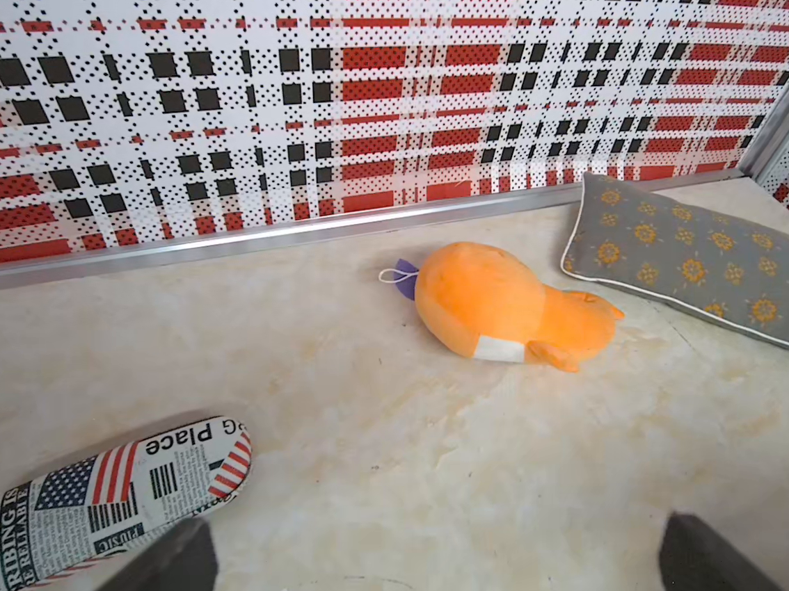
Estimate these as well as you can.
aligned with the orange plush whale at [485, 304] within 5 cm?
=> no
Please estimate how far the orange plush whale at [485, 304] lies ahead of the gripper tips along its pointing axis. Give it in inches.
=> 11.2
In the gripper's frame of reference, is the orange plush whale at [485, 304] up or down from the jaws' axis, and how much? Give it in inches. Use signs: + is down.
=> 4.5
